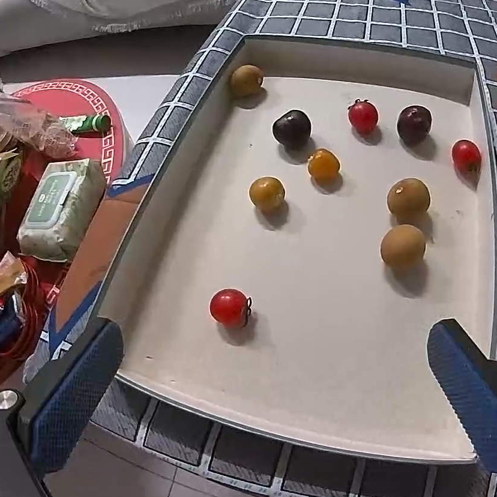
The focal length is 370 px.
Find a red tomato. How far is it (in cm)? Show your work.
Position in the image: (228, 307)
Opposite edges: (209, 308), (250, 308)
Apparent size = 250 - 209 = 41 px
Actual size ≈ 2.2 cm
Depth = focal length · actual size / apparent size = 370 · 2.2 / 41 = 19.9 cm
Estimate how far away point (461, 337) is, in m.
0.092
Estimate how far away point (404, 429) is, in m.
0.162
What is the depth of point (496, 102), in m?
0.280
